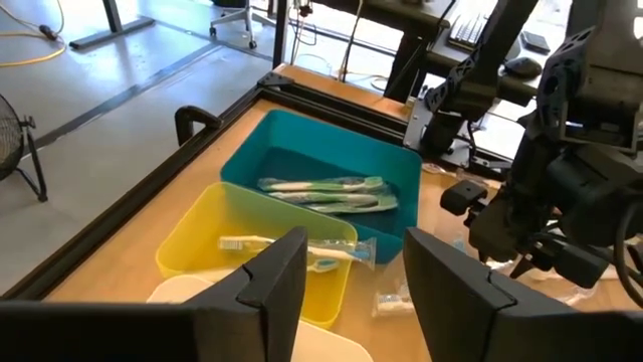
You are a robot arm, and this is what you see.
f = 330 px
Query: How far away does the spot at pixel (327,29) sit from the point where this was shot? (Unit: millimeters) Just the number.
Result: 3086
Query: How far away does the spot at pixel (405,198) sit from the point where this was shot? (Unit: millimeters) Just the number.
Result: 488
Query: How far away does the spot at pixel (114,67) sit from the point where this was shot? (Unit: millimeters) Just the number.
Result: 2162
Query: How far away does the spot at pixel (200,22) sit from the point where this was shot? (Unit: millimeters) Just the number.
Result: 2946
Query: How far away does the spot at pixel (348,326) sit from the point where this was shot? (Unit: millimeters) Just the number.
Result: 362
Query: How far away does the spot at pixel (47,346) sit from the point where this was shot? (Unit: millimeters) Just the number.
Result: 36
